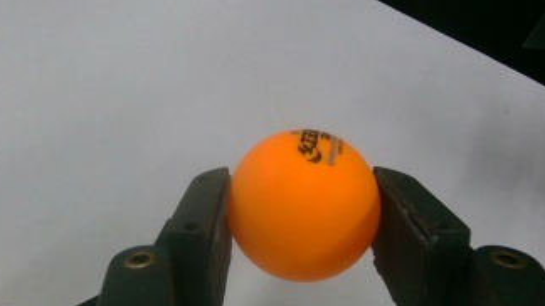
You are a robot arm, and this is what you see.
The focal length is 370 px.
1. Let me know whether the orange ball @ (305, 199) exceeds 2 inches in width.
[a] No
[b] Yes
a
